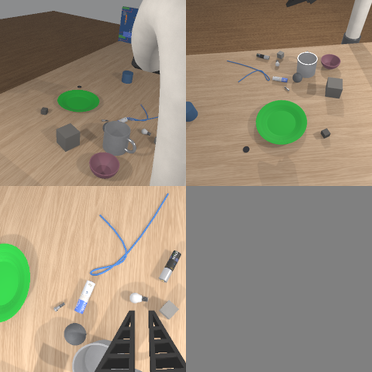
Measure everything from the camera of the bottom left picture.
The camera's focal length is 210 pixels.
The spot at (22, 360) — depth?
[A] 43.6 centimetres
[B] 28.3 centimetres
A
From where this photo was taken, how far away is the spot at (32, 262)?
[A] 10.1 centimetres
[B] 22.0 centimetres
[C] 47.7 centimetres
[D] 4.7 centimetres
C
Tell me how far into the scene the spot at (156, 225) sits, measured from the camera.
[A] 43.4 centimetres
[B] 86.9 centimetres
A
Is the bulb at (137, 298) more distant from the camera than 16 centimetres?
[A] Yes
[B] No
A
How far does the battery at (84, 297) lie from the point of view of this shot?
[A] 41.6 centimetres
[B] 22.6 centimetres
A
Estimate the distance between the camera and the ball at (75, 333).
[A] 4.2 centimetres
[B] 8.8 centimetres
[C] 18.3 centimetres
[D] 38.1 centimetres
D
From the camera's point of view, which is nearer: the spot at (60, 209) or the spot at (179, 337)?
[A] the spot at (179, 337)
[B] the spot at (60, 209)
A
How much farther from the camera is the spot at (13, 300) than the block at (169, 309)?
[A] 4.2 centimetres
[B] 9.1 centimetres
[C] 2.0 centimetres
B
